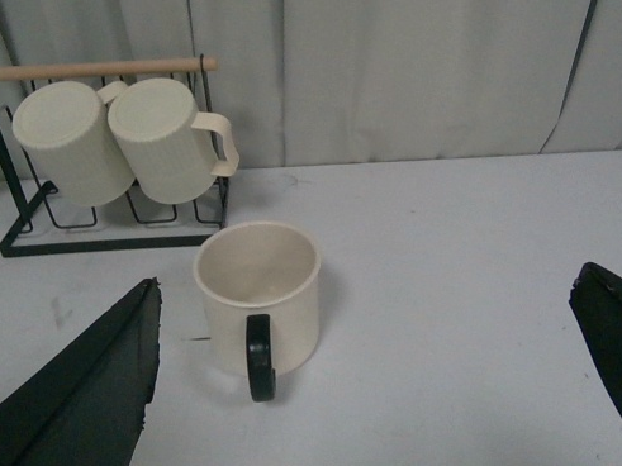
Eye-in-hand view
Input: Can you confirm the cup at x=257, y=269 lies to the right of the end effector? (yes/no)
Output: No
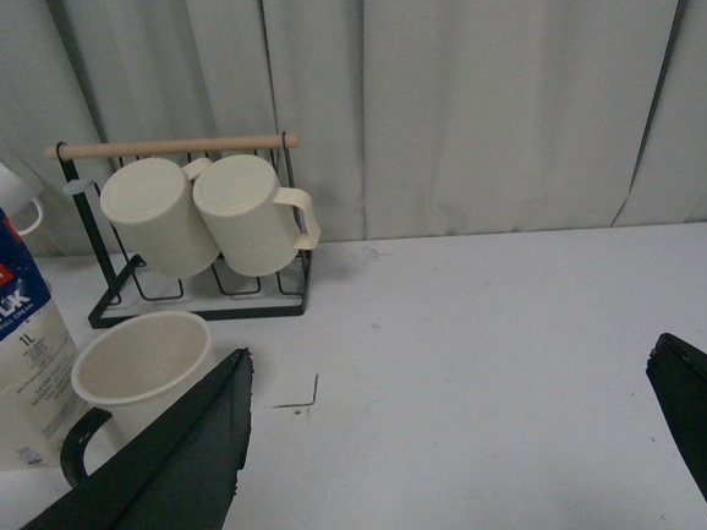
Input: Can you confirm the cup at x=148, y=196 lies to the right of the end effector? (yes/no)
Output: No
